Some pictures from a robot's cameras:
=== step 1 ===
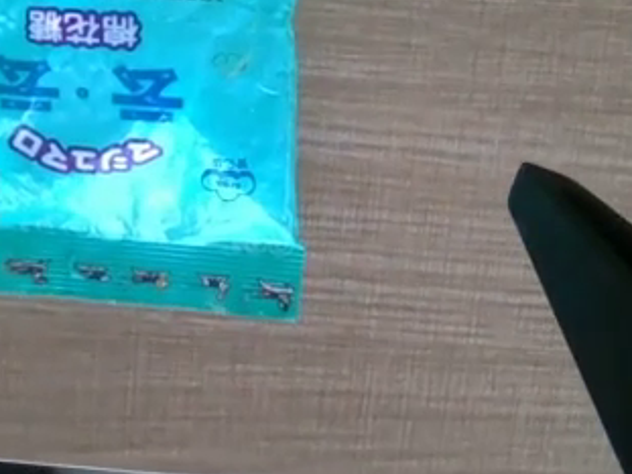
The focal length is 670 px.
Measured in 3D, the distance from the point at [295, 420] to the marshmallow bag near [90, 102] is 13 centimeters.
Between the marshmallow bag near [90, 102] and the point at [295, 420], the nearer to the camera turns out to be the marshmallow bag near [90, 102].
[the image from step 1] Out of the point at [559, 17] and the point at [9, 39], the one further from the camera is the point at [559, 17].
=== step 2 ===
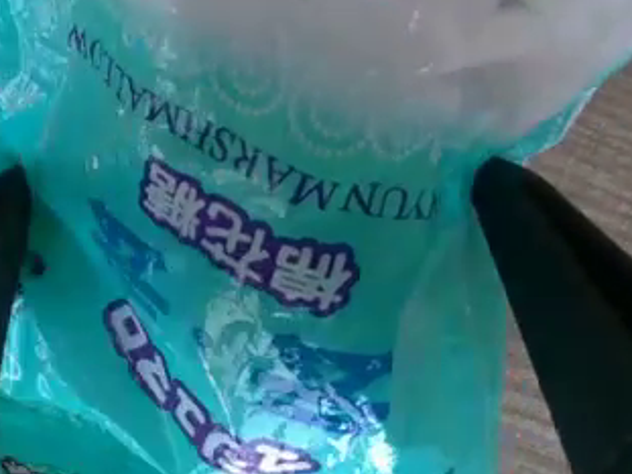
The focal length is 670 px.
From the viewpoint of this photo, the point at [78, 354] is 12 centimeters away.
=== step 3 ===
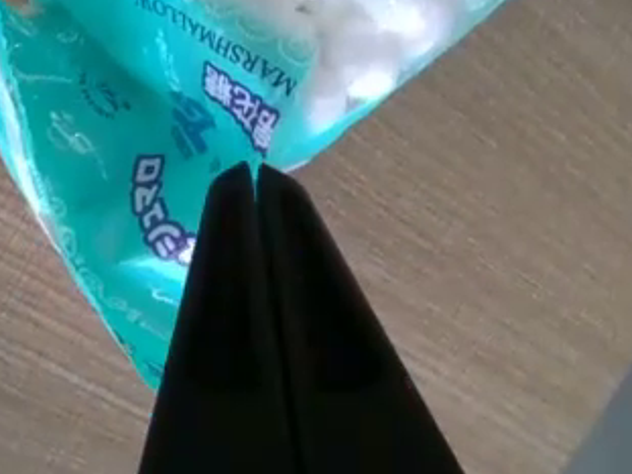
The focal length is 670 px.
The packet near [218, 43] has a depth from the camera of 16 centimeters.
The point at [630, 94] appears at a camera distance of 29 centimeters.
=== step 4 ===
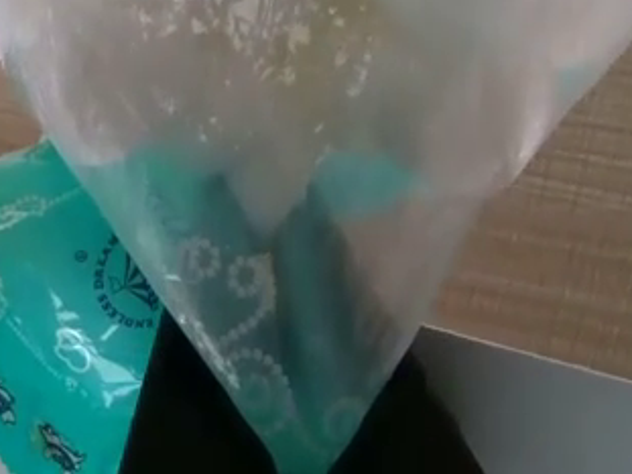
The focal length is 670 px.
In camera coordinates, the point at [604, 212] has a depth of 28 centimeters.
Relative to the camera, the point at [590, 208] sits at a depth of 28 centimeters.
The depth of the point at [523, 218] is 29 centimeters.
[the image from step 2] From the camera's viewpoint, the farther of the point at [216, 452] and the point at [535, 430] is the point at [535, 430].
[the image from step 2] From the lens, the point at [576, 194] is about 15 centimeters away.
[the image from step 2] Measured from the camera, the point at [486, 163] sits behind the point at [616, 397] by 3 centimeters.
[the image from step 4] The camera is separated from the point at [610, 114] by 28 centimeters.
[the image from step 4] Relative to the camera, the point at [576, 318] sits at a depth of 29 centimeters.
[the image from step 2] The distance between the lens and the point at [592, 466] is 10 centimeters.
